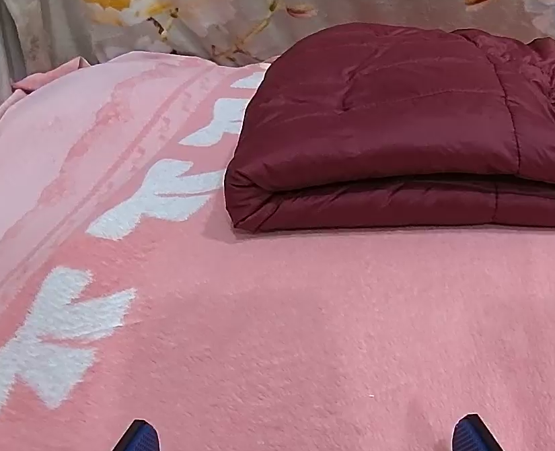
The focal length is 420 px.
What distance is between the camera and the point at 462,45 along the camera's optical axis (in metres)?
0.289

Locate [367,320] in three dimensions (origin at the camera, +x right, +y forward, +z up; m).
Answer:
(0.039, 0.174, -0.041)

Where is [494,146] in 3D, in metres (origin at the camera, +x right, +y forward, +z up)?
(0.110, 0.193, 0.046)

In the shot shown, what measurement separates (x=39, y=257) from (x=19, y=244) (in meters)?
0.056

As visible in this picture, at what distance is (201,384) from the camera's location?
0.160 meters

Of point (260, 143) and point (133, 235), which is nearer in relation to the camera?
point (260, 143)

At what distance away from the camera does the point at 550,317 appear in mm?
154

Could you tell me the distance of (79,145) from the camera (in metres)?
0.427

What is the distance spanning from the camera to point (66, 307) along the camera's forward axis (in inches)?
8.66

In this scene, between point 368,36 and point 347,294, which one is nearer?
point 347,294

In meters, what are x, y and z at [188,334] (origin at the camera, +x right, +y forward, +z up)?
(-0.042, 0.186, -0.049)

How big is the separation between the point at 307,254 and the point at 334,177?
44mm

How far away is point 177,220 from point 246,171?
0.263ft

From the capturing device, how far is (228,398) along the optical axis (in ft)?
0.497

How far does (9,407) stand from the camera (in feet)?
0.530

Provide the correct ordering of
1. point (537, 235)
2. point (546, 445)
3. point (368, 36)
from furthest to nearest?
point (368, 36)
point (537, 235)
point (546, 445)

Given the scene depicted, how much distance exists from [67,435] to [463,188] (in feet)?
0.750

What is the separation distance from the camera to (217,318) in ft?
0.630

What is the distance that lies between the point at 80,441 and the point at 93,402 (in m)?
0.020

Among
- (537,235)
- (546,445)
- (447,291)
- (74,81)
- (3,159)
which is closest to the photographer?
(546,445)

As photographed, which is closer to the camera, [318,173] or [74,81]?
[318,173]

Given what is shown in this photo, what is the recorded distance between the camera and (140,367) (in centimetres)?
17.3

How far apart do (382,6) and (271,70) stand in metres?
0.307
